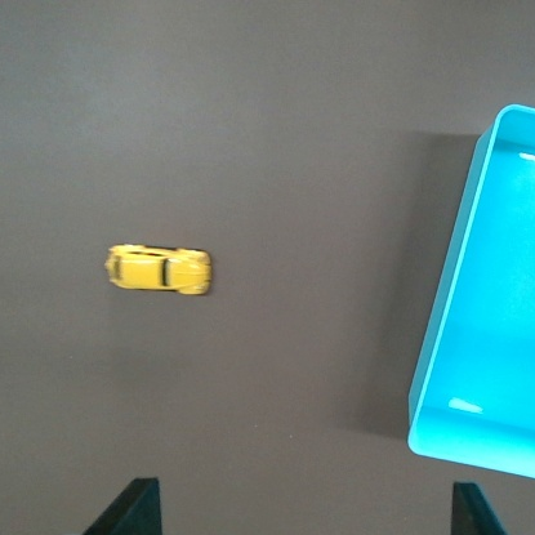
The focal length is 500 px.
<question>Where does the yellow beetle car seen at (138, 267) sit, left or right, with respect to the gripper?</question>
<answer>Looks like left.</answer>
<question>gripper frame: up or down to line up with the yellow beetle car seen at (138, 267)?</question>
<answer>Shift up.</answer>
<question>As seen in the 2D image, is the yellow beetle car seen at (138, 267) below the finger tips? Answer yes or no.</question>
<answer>No.</answer>
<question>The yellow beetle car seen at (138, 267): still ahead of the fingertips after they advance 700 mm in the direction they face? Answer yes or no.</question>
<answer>no</answer>
